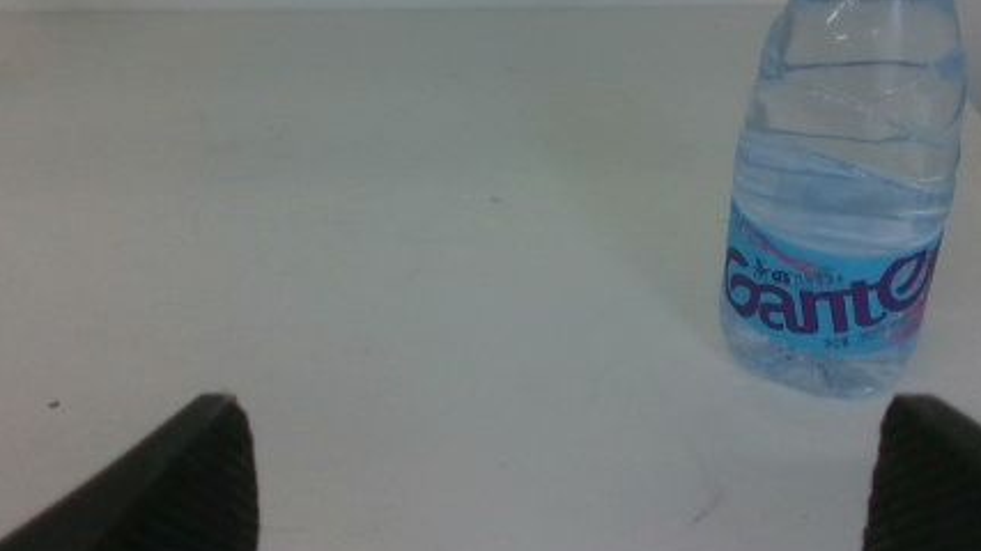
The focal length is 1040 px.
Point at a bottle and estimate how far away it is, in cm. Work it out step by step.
Location: (851, 129)
Edge pixels: (750, 103), (958, 144)
Span in the image = √((958 − 750)² + (144 − 103)²) = 212 px
Real span ≈ 5.9 cm
Depth = focal length × real span ÷ span in the image = 1040 × 5.9 ÷ 212 = 28.9 cm
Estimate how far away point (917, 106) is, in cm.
28.7
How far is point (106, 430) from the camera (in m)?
0.335
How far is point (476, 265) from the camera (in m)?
0.408
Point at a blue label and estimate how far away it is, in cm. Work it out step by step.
Location: (837, 304)
Edge pixels: (727, 272), (925, 301)
Span in the image = √((925 − 727)² + (301 − 272)²) = 200 px
Real span ≈ 6.0 cm
Depth = focal length × real span ÷ span in the image = 1040 × 6.0 ÷ 200 = 31.2 cm
